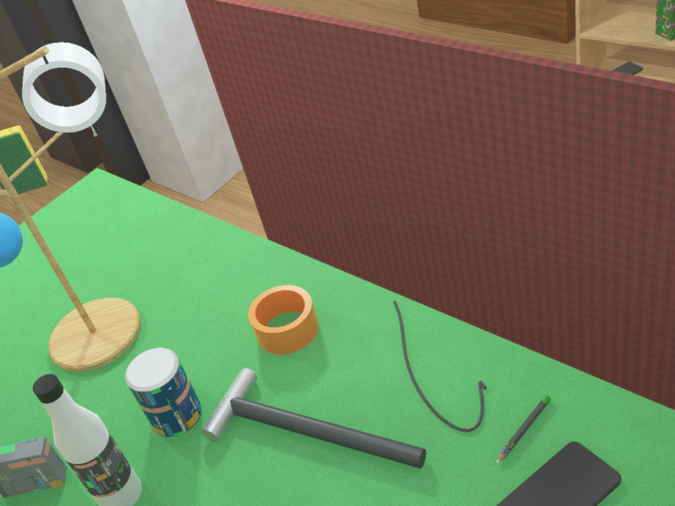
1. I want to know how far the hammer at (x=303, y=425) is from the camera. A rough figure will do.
roughly 110 cm
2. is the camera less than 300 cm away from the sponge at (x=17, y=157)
yes
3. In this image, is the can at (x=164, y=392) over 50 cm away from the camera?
yes
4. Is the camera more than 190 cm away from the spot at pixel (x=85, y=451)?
no
